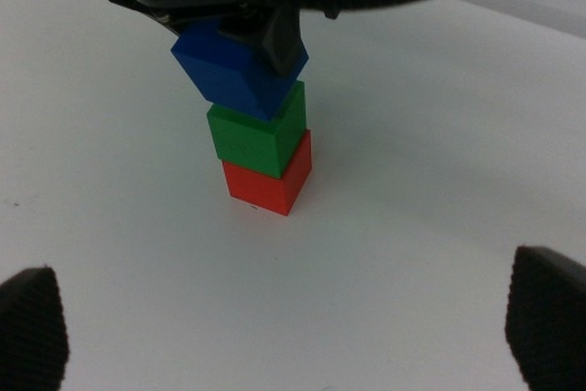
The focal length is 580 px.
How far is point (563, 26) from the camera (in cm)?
59.3
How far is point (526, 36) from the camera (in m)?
0.53
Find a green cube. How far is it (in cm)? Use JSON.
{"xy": [256, 144], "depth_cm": 38.6}
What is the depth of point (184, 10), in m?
0.29
